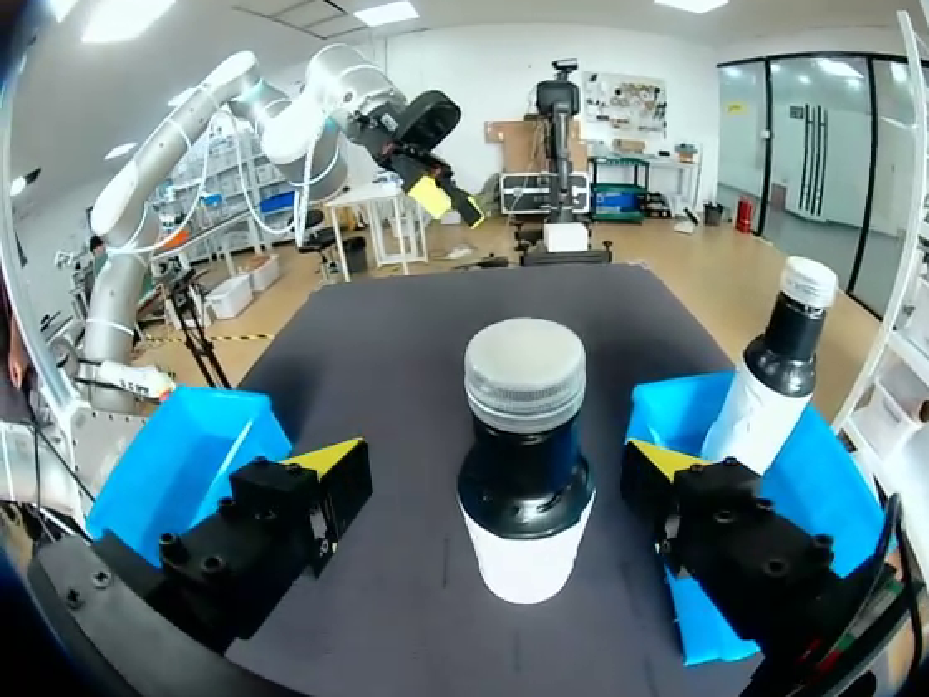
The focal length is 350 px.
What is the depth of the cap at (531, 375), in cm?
10.9
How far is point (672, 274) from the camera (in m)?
2.48
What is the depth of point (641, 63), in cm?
325.3
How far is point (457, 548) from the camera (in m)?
0.23
